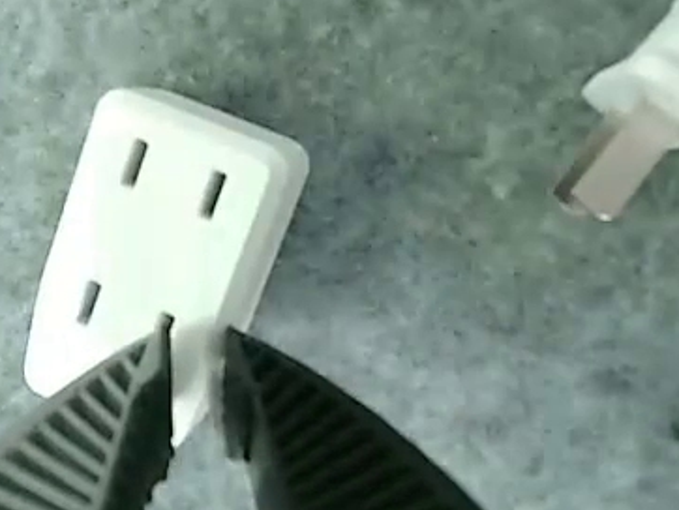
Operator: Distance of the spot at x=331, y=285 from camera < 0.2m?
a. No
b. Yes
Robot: b. Yes
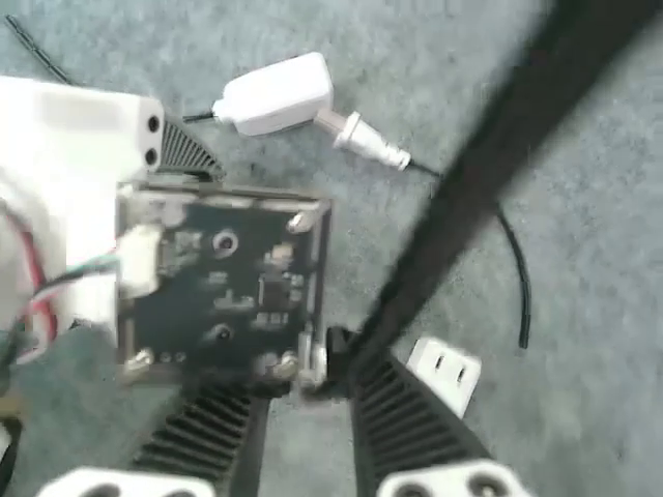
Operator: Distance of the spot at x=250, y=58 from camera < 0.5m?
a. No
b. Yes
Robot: b. Yes
